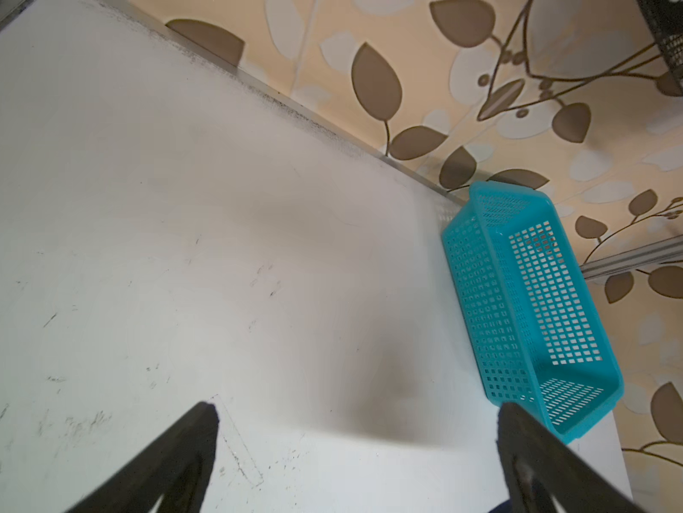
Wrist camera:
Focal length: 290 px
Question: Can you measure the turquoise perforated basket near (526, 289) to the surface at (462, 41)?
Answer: 442 mm

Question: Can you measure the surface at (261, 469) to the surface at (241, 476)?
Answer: 18 mm

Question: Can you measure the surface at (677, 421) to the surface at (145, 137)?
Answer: 1032 mm

